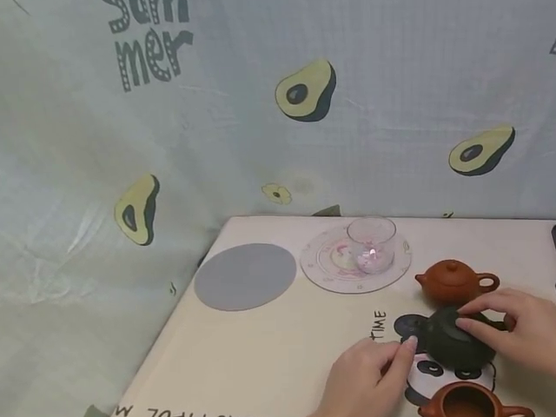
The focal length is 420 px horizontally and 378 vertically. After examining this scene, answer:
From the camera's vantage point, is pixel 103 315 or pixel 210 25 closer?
pixel 103 315

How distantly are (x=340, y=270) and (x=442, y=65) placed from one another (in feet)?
1.156

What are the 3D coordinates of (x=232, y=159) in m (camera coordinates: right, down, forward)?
(-0.070, -0.088, 0.714)

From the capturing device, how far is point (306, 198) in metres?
0.738

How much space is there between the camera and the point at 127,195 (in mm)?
553

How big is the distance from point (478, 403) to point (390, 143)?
407 millimetres

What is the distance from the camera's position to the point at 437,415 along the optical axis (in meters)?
0.376

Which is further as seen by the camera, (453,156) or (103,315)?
(453,156)

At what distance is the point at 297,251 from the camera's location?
2.239 feet

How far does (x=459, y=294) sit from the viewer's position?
0.514m

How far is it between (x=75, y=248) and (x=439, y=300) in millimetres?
423

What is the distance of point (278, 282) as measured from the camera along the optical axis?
63.7cm

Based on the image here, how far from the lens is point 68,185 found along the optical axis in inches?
18.09

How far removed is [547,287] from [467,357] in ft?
0.617

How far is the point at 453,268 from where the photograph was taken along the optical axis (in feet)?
1.700

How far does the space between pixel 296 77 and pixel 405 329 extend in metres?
0.407

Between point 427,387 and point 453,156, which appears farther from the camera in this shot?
point 453,156

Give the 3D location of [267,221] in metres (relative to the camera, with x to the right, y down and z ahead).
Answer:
(-0.015, 0.027, 0.758)

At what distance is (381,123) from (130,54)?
1.052 feet

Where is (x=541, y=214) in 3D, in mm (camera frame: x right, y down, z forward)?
(442, 10, 633)

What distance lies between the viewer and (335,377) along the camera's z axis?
0.444 meters
